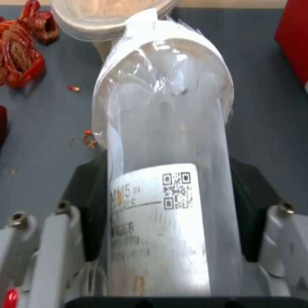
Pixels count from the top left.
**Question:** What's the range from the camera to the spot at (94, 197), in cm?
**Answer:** 9.3

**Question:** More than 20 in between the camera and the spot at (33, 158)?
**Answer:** no

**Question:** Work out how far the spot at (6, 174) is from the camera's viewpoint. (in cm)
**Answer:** 17.5

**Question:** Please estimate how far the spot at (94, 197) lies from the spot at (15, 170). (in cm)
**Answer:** 12.6

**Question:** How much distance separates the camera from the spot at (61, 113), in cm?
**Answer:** 20.6

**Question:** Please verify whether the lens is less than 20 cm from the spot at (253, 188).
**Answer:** yes

